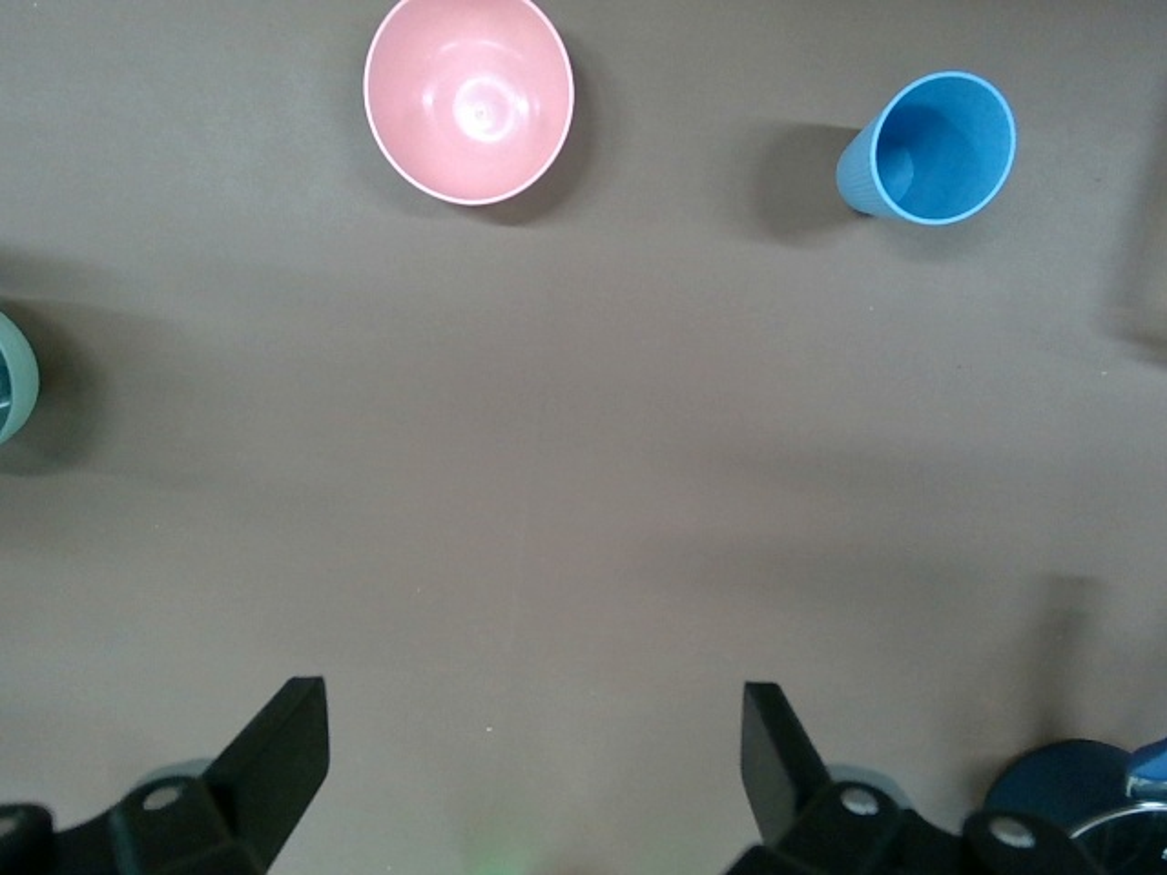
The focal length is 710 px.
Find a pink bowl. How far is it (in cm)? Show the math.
Position in the image: (467, 77)
Endpoints: (365, 102), (573, 102)
Size in pixels = 573 - 365 = 208 px
Actual size: about 13.5 cm
Depth = focal length * actual size / size in pixels = 710 * 13.5 / 208 = 46.1 cm
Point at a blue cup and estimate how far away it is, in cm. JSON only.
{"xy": [930, 159], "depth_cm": 47.6}
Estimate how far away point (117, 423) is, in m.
0.56
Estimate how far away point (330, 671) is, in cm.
60.8
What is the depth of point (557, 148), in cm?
45.9
